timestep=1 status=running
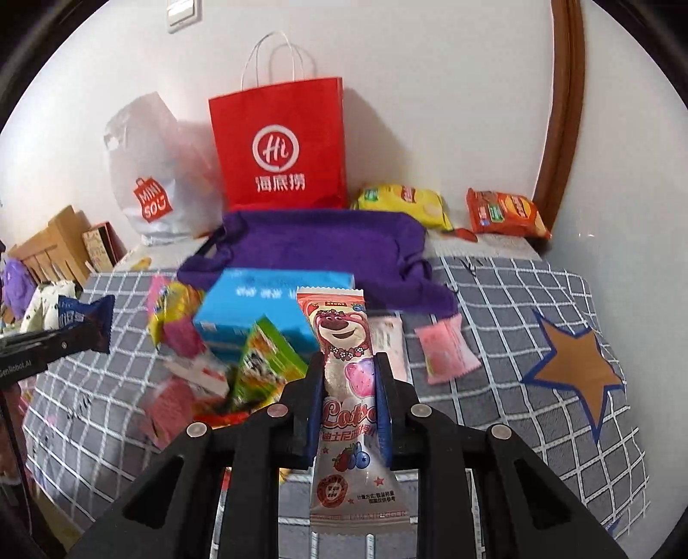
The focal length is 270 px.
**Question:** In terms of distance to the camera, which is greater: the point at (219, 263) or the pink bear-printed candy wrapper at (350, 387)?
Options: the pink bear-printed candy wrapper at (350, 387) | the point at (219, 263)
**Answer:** the point at (219, 263)

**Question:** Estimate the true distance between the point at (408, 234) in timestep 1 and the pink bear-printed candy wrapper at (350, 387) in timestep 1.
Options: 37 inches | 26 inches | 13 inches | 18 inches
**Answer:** 13 inches

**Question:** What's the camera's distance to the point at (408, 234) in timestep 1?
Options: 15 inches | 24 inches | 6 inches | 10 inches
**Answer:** 15 inches

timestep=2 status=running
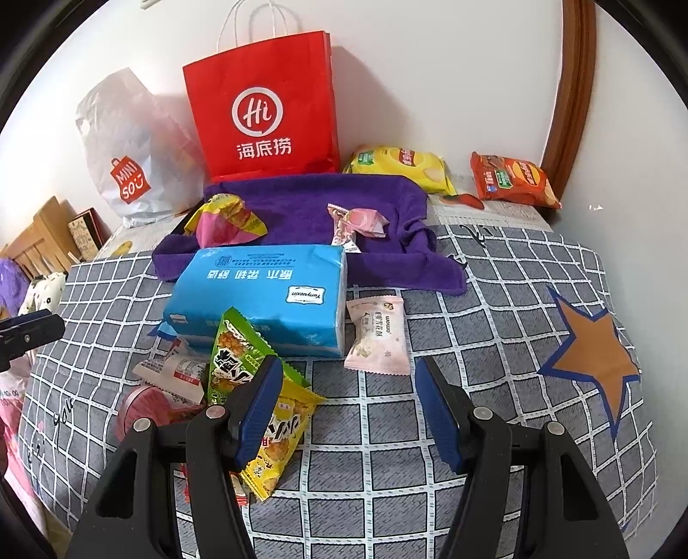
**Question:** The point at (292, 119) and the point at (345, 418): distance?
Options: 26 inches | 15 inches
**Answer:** 15 inches

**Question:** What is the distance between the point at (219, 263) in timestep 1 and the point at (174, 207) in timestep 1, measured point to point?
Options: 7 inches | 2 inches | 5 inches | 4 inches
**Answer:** 7 inches

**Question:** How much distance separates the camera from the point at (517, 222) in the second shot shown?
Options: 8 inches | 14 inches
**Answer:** 14 inches

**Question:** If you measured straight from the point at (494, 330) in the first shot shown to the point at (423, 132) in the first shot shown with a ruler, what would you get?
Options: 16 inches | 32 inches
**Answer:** 16 inches

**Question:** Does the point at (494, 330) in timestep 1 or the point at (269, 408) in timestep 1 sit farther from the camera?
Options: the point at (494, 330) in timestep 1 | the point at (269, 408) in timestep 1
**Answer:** the point at (494, 330) in timestep 1

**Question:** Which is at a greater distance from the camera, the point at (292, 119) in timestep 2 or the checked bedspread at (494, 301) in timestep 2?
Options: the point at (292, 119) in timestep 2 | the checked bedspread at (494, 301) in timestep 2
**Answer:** the point at (292, 119) in timestep 2

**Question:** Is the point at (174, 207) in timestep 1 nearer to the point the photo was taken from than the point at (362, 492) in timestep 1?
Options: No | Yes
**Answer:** No

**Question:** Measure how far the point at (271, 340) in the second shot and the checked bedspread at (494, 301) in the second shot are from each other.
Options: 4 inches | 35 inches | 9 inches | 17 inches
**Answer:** 9 inches

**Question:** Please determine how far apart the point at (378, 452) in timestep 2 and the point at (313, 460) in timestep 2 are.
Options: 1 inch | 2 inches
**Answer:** 2 inches

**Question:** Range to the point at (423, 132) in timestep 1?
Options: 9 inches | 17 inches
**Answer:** 17 inches

